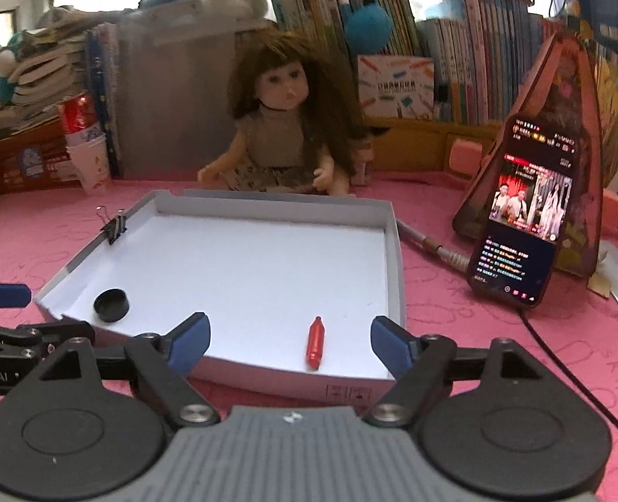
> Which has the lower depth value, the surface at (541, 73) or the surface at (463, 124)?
The surface at (541, 73).
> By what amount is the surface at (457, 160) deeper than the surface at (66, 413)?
0.306 m.
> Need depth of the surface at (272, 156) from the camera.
0.432 m.
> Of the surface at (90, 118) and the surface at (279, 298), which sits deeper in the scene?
The surface at (90, 118).
